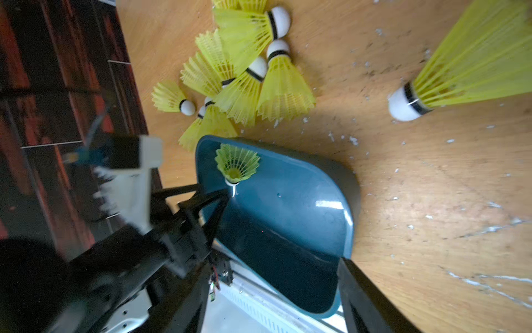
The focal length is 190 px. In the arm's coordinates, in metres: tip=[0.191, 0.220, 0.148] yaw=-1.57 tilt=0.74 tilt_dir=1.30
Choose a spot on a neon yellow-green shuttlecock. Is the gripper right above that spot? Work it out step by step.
Neon yellow-green shuttlecock: pixel (237, 161)
Going straight down, the gripper lands at: (354, 189)
Gap right in the picture ≈ -0.162 m
Gap up in the picture ≈ 0.003 m
Picture right, in the arm's axes = (cos(yaw), sin(yaw)) = (cos(-1.57), sin(-1.57)) = (0.001, -1.000)
Picture up, in the arm's axes = (-sin(yaw), cos(yaw)) = (1.000, 0.001)
Move = gap right * picture right + gap up * picture up = -0.162 * (0.001, -1.000) + 0.003 * (1.000, 0.001) = (0.003, 0.162) m
Target = tip + move = (0.191, 0.220) + (0.003, 0.162) = (0.194, 0.382) m
Distance to move = sqrt(0.003^2 + 0.162^2) = 0.162 m
Lined up (within 0.02 m)? 0.162 >= 0.02, so no
